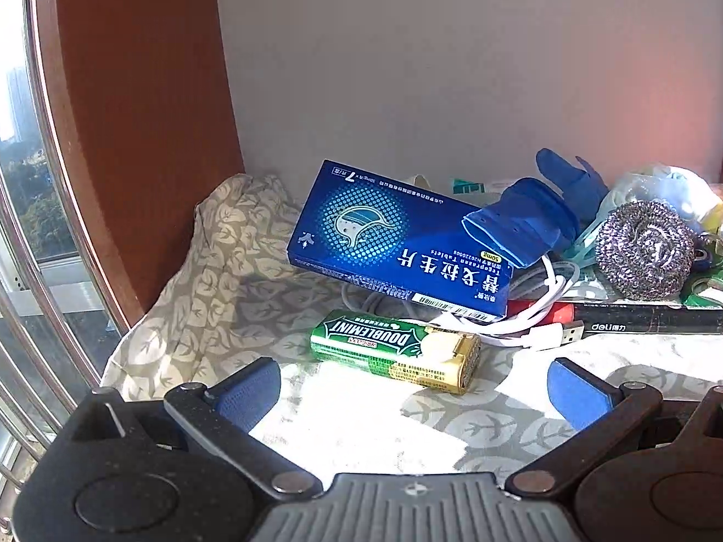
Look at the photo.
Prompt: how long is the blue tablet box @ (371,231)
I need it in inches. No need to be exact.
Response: About 3 in, I think.

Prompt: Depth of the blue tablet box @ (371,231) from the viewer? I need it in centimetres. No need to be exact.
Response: Around 16 cm.

